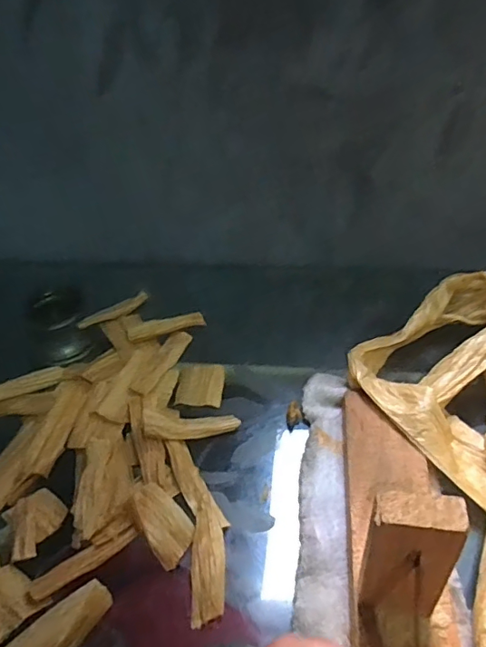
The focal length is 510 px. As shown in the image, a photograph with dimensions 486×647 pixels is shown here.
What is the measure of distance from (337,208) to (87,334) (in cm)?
31.8

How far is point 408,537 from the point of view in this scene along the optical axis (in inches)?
9.83

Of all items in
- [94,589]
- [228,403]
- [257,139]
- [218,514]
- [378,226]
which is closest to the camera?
[94,589]

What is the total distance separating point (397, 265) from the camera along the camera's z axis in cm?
61.0

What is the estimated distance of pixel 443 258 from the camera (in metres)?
0.605

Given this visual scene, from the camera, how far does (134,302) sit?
55.0 centimetres

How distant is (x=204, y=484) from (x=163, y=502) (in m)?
0.033

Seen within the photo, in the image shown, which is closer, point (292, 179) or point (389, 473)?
point (389, 473)

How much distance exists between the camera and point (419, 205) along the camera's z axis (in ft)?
1.856

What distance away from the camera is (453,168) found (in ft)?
1.767

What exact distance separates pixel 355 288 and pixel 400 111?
8.52 inches

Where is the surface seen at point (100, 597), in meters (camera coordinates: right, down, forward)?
(-0.091, 0.174, 0.325)

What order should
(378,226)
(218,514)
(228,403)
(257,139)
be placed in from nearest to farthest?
(218,514) < (228,403) < (257,139) < (378,226)

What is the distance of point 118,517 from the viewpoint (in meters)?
0.366

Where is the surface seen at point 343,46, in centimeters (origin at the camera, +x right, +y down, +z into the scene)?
(9.1, -25.1, 46.4)

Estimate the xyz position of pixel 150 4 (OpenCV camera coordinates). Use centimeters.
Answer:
(-8.1, -28.0, 44.8)

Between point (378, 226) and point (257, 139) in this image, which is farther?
point (378, 226)

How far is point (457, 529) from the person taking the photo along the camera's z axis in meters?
0.240

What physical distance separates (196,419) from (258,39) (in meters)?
0.345

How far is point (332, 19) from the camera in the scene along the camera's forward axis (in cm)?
44.9

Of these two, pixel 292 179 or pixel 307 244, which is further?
pixel 307 244

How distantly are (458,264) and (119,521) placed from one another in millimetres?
469

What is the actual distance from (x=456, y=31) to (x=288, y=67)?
14.9cm
